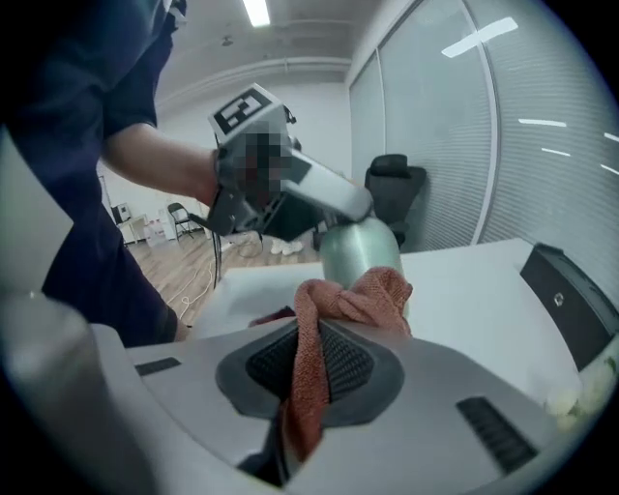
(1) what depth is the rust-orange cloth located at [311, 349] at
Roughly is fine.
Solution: Roughly 0.08 m.
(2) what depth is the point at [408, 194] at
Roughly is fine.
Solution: Roughly 0.90 m.
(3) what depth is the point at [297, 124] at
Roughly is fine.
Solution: Roughly 2.10 m.
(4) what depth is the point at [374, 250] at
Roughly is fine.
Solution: Roughly 0.11 m.
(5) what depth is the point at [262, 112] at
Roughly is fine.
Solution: Roughly 0.10 m.
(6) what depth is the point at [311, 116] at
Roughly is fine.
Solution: Roughly 2.03 m.
